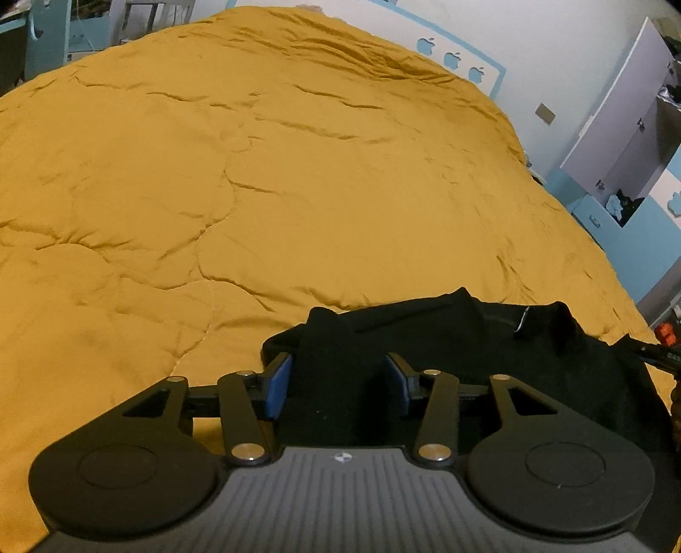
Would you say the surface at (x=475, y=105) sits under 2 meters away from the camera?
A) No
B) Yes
B
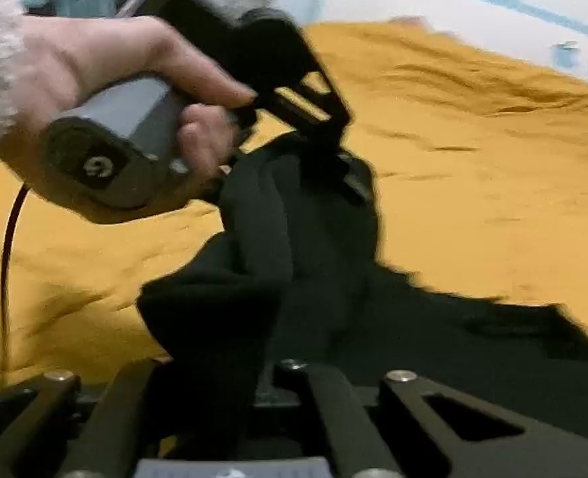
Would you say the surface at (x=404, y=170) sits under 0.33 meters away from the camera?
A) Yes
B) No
B
